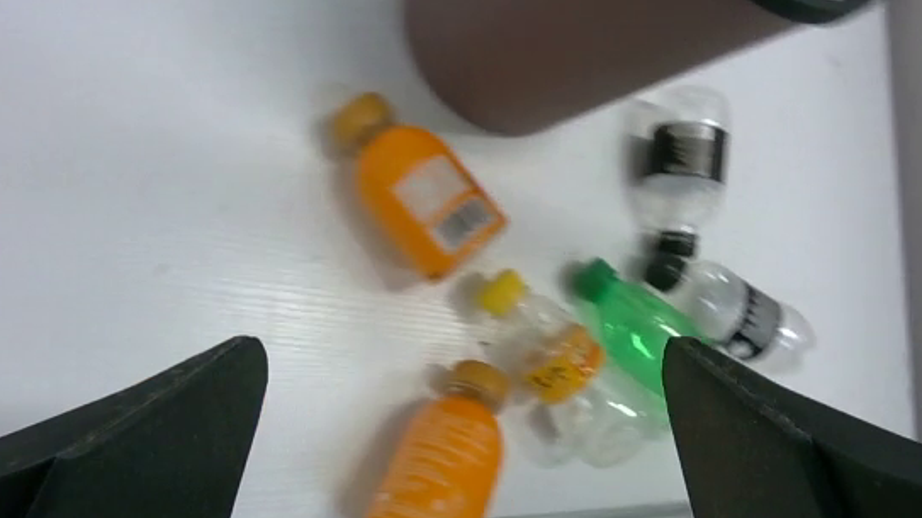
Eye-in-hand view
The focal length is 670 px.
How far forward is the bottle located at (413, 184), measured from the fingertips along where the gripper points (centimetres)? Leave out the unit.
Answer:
19.5
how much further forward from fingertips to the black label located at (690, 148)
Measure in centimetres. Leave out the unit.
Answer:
31.3
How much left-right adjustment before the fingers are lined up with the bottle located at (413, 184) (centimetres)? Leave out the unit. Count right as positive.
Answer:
-3.6
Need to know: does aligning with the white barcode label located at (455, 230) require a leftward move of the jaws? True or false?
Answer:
True
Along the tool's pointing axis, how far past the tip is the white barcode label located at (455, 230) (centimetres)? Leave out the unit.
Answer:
17.5
